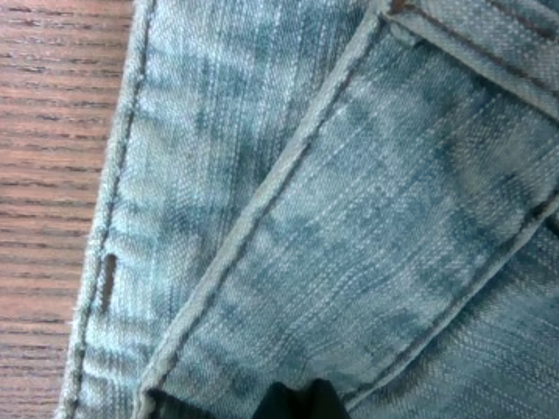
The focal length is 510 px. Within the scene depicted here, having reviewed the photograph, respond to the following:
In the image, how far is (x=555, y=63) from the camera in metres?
0.070

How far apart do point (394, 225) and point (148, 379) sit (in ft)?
0.164

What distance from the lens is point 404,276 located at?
0.080 m

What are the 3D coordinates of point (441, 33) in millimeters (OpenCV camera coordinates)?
(23, -25, 70)

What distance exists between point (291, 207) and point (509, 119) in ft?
0.114

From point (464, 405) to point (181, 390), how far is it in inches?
2.00

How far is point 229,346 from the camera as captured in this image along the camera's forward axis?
8.4 cm

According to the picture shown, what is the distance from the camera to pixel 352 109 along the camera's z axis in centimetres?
7.5

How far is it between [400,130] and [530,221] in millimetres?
25

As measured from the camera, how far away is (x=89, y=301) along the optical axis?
0.295ft

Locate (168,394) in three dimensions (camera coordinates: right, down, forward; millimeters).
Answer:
(-19, 33, 88)

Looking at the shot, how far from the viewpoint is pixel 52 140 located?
8.6 cm

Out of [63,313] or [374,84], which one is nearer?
[374,84]

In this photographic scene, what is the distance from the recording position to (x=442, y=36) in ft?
0.231

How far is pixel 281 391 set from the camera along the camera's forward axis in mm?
86

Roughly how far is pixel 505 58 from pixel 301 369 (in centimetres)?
5.8

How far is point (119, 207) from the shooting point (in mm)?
83

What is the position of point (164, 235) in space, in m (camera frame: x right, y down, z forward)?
(-0.018, 0.004, 0.082)

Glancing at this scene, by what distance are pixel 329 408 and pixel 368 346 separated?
0.012m
